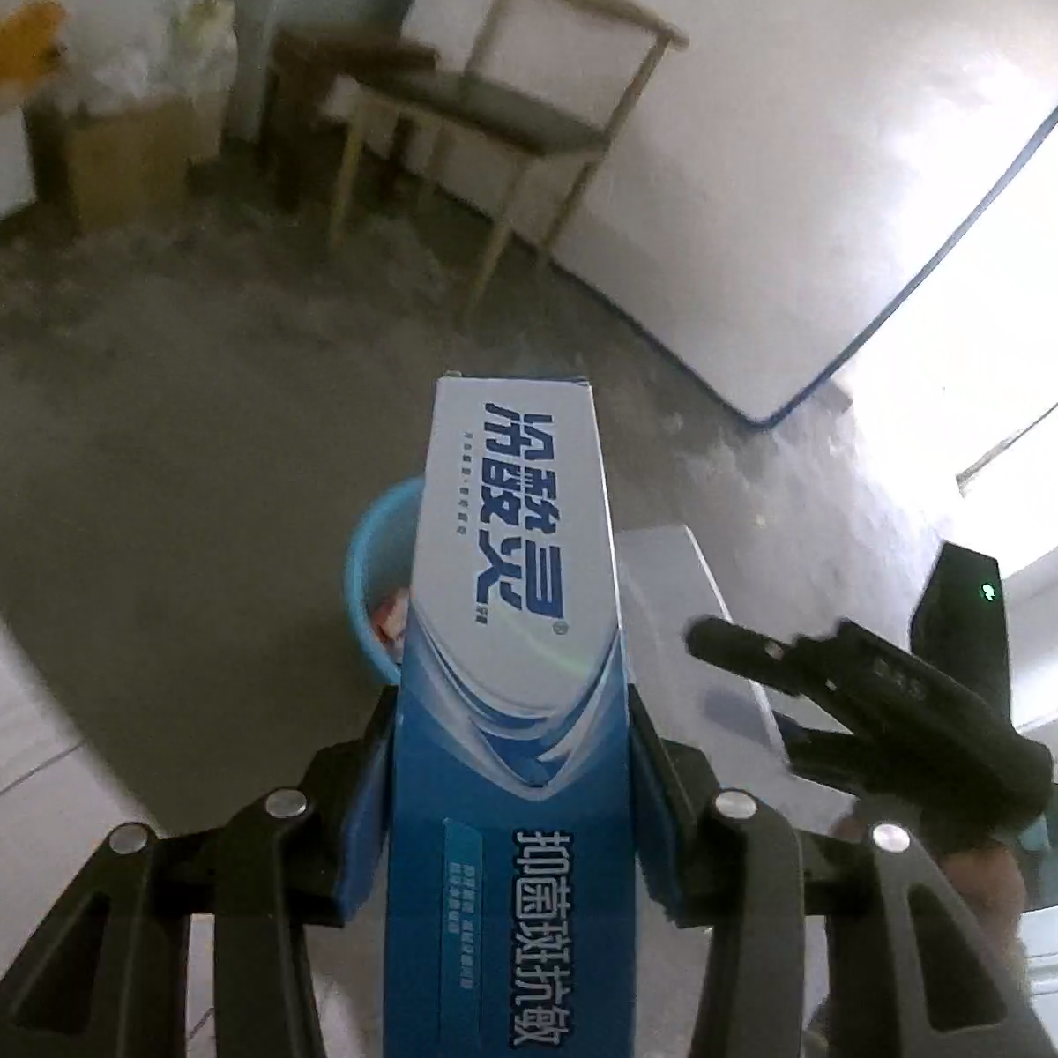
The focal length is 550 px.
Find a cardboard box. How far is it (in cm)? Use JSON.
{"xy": [508, 990], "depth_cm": 7.5}
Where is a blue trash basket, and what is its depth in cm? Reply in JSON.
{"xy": [380, 548], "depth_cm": 52.4}
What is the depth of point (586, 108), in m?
0.86
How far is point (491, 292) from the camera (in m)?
1.07
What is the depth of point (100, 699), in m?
0.50
